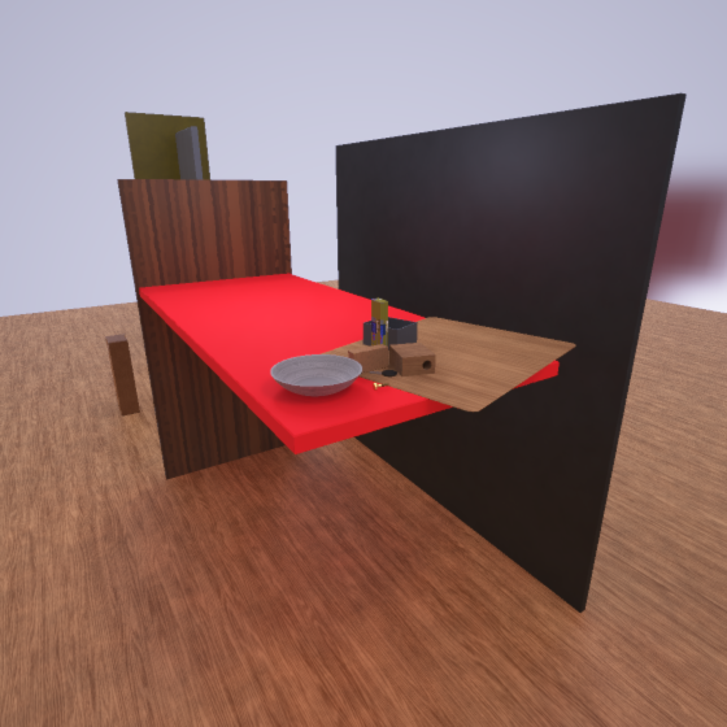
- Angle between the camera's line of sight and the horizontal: 20 degrees
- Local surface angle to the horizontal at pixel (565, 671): 0 degrees
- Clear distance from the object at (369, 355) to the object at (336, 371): 0.8cm
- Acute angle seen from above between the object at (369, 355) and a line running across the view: 31 degrees
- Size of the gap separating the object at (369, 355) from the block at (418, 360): 0.9cm
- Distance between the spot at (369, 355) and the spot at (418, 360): 8.6cm
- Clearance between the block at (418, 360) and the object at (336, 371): 7.5cm
